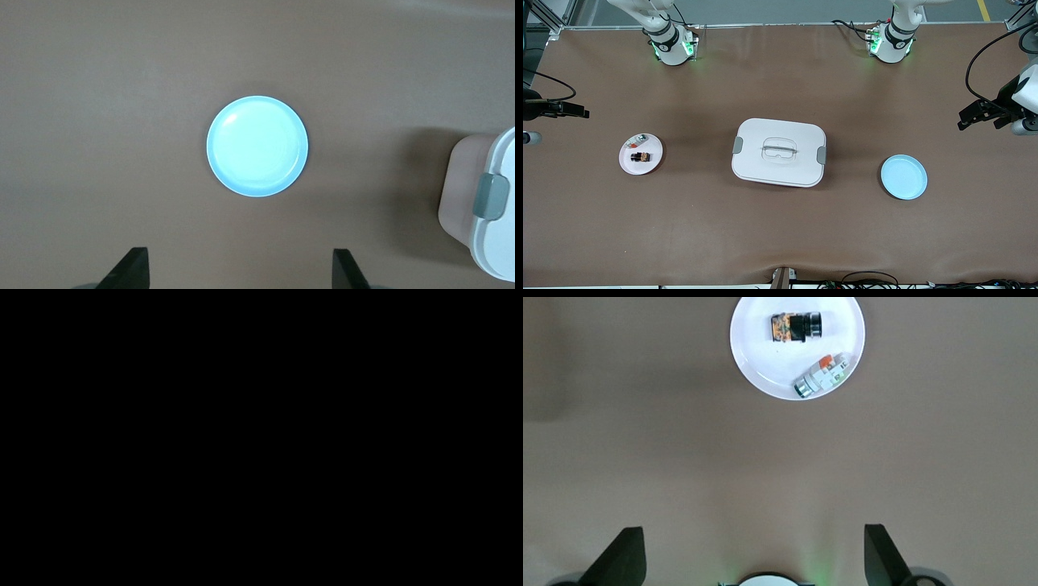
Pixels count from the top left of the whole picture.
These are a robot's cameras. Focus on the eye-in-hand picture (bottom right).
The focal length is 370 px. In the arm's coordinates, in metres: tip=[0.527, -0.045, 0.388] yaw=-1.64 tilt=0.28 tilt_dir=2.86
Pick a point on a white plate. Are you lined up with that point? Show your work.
White plate: at (755, 362)
Going straight down, the gripper lands at: (784, 338)
Error right in the picture ~ -0.042 m
Error up in the picture ~ -0.040 m
Picture right, in the arm's axes = (cos(yaw), sin(yaw)) = (cos(-1.64), sin(-1.64)) = (-0.069, -0.998)
Picture up, in the arm's axes = (-sin(yaw), cos(yaw)) = (0.998, -0.069)
Move = error right * picture right + error up * picture up = -0.042 * (-0.069, -0.998) + (-0.040) * (0.998, -0.069) = (-0.037, 0.045) m
Goal = tip + move = (0.527, -0.045) + (-0.037, 0.045) = (0.490, 0.000) m
Length of the move = sqrt((-0.037)**2 + 0.045**2) = 0.058 m
Lined up (within 0.02 m)? 0.058 >= 0.02, so no
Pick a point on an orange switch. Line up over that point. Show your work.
Orange switch: at (795, 326)
Going straight down, the gripper lands at: (784, 338)
Error right in the picture ~ 0.015 m
Error up in the picture ~ 0.017 m
Picture right, in the arm's axes = (cos(yaw), sin(yaw)) = (cos(-1.64), sin(-1.64)) = (-0.069, -0.998)
Picture up, in the arm's axes = (-sin(yaw), cos(yaw)) = (0.998, -0.069)
Move = error right * picture right + error up * picture up = 0.015 * (-0.069, -0.998) + 0.017 * (0.998, -0.069) = (0.016, -0.016) m
Goal = tip + move = (0.527, -0.045) + (0.016, -0.016) = (0.543, -0.061) m
Length of the move = sqrt(0.016**2 + (-0.016)**2) = 0.023 m
Lined up before the move (within 0.02 m)? 0.023 >= 0.02, so no
